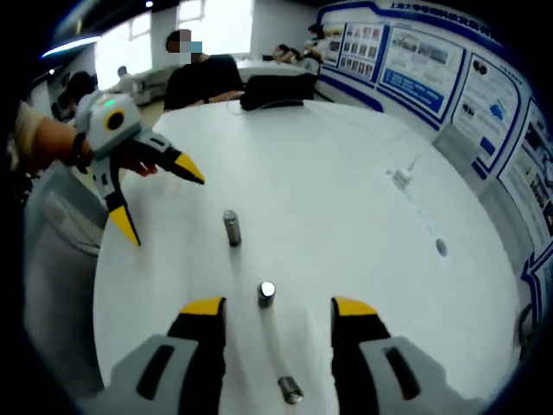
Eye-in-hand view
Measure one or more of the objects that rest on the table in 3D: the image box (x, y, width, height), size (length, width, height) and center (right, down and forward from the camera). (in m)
1. silver metal cylinder: [257, 281, 19, 28]; [0.014, 0.013, 0.058]; [-0.010, 0.084, 0.155] m
2. silver metal cylinder: [223, 210, 18, 36]; [0.015, 0.009, 0.057]; [-0.048, 0.027, 0.199] m

